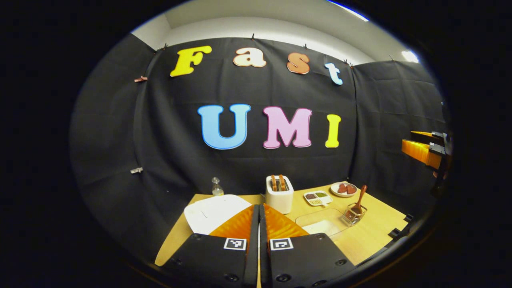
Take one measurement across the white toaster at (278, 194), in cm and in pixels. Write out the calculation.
Real size: about 12.5 cm
Edges: (265, 194), (293, 195)
Apparent size = sqrt((293 - 265)^2 + (195 - 194)^2) = 28 px
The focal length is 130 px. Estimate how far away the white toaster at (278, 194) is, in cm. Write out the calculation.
Depth = focal length * real size / apparent size = 130 * 12.5 / 28 = 58.0 cm
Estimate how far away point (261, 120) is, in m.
0.80
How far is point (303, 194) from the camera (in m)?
0.76
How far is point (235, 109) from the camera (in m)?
0.76
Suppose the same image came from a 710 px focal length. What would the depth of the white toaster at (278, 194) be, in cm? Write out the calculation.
Depth = focal length * real size / apparent size = 710 * 12.5 / 28 = 317.0 cm
